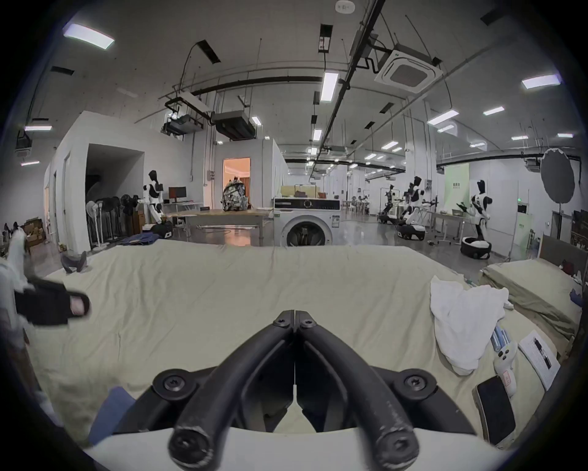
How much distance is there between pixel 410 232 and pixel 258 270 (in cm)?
400.9

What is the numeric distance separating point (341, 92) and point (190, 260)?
4690mm

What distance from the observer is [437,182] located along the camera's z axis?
15.922 feet

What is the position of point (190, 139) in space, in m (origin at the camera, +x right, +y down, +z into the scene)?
(-3.764, -3.480, 5.005)

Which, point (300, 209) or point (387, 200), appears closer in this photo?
point (300, 209)

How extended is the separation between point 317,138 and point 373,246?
23.414 feet

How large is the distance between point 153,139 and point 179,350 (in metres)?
5.948

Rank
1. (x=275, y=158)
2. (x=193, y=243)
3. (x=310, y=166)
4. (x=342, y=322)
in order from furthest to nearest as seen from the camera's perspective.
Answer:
(x=310, y=166)
(x=275, y=158)
(x=193, y=243)
(x=342, y=322)

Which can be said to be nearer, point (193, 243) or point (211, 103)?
point (193, 243)

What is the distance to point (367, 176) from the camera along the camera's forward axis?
6964 mm

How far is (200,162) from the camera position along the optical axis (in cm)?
525.7

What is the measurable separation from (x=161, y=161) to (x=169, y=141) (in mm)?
811

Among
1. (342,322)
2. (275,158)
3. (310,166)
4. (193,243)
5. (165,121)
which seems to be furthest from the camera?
(310,166)

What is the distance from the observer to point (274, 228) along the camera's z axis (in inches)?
59.20

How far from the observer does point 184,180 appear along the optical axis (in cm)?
521.5

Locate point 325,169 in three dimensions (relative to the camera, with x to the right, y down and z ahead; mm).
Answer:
(1406, -2913, 7283)

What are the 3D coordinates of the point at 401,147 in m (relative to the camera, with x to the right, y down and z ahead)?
(4.804, -3.941, 6.215)

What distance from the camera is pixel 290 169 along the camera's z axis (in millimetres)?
7818

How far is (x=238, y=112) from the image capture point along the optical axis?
13.820ft

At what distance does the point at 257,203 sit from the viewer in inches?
247.91

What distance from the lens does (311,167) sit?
7450 millimetres

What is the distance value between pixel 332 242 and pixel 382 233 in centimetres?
364.8
